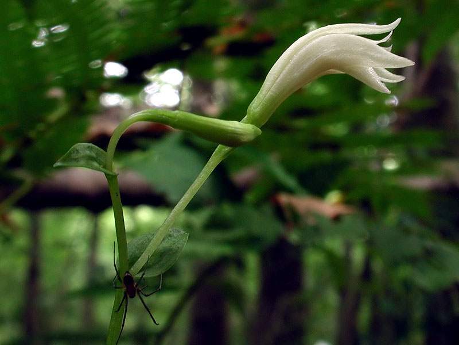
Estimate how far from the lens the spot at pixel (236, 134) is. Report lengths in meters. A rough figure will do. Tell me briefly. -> Around 0.06 m.
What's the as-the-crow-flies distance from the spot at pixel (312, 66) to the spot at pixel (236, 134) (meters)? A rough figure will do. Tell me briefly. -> Best guess: 0.01 m.
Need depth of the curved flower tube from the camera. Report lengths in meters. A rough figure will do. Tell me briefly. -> Close to 0.06 m.
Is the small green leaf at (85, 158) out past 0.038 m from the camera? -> yes
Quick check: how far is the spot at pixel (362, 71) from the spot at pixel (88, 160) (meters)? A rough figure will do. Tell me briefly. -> 0.03 m or so.
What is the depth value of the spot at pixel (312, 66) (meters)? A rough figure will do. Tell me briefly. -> 0.06 m.
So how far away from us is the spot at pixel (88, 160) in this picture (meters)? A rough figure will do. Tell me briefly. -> Approximately 0.06 m.
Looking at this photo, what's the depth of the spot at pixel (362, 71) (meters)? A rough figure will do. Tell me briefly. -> 0.06 m from the camera.
